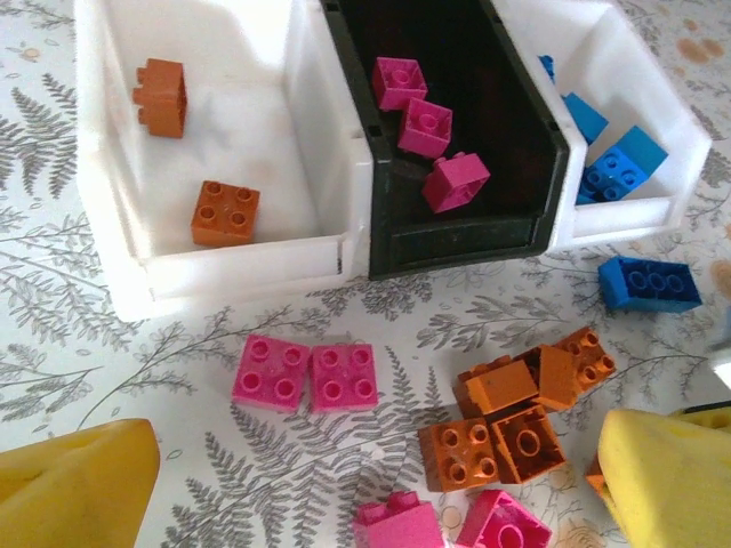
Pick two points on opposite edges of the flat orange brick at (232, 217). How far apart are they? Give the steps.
Real size: about 3.2 cm
Edges: (194, 211), (255, 221)
Size in the image = sqrt((255 - 194)^2 + (221 - 211)^2) = 62 px
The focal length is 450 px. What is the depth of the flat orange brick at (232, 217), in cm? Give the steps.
Depth = focal length * real size / size in the image = 450 * 3.2 / 62 = 23.2 cm
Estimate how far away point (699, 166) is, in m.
0.30
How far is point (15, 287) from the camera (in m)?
0.22
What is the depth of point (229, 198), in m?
0.24
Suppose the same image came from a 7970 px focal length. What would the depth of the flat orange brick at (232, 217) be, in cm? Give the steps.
Depth = focal length * real size / size in the image = 7970 * 3.2 / 62 = 411.4 cm
